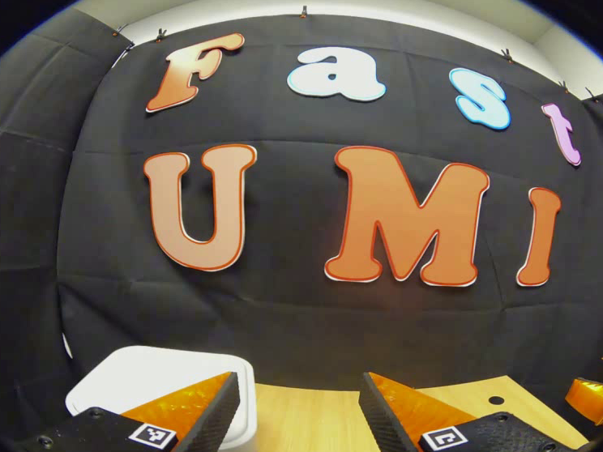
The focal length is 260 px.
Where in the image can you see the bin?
(169, 386)

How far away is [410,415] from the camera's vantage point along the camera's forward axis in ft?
0.251

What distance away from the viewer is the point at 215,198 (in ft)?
1.929

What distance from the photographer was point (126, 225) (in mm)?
613

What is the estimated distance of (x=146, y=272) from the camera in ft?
2.011

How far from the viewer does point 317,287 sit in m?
0.579

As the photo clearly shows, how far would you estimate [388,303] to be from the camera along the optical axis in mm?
557

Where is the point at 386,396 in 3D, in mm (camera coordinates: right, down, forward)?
(44, 96, 99)

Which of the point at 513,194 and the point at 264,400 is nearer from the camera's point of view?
the point at 513,194

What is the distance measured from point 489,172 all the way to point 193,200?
730mm

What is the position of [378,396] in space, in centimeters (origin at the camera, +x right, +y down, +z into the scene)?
(4.0, 9.6, 10.0)

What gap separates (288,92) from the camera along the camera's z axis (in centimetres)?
57.1

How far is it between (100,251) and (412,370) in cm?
97.1

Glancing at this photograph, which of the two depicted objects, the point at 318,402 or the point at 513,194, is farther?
the point at 318,402

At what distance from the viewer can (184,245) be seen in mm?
610

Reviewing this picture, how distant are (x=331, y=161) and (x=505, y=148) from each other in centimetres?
45.5

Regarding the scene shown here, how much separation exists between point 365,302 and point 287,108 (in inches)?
21.88
